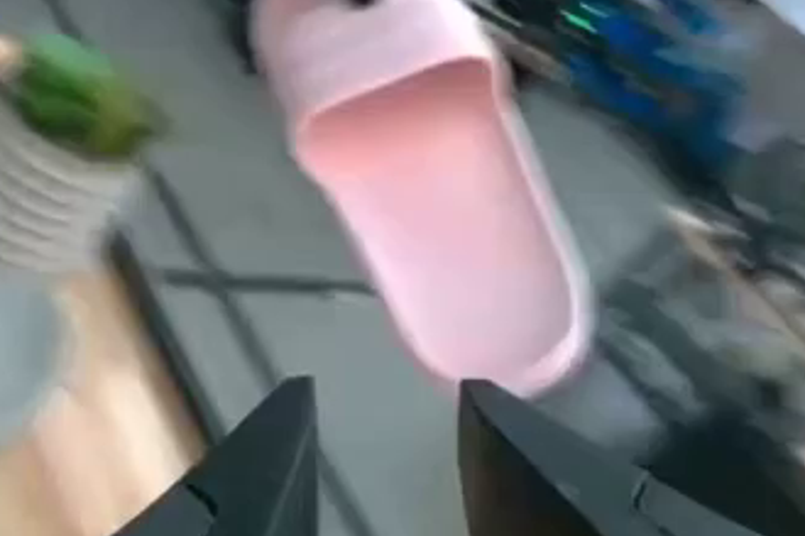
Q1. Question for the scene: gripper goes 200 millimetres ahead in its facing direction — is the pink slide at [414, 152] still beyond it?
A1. Yes.

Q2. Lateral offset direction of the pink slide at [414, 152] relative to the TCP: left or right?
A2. right

